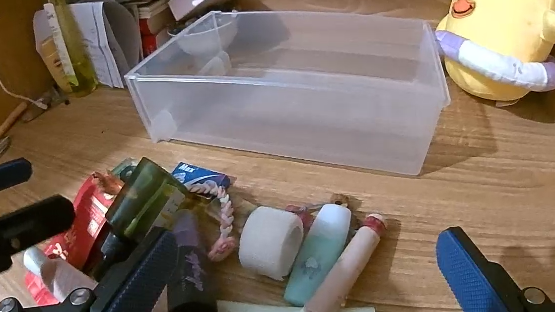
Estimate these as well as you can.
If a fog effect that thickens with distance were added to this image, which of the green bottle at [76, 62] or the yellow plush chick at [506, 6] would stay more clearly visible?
the yellow plush chick
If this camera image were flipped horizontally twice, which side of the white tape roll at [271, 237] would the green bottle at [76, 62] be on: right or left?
left
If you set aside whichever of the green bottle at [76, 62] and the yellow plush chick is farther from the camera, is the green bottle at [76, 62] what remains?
no
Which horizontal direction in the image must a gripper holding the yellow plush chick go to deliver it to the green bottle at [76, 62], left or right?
left
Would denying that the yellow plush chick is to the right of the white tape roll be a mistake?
yes
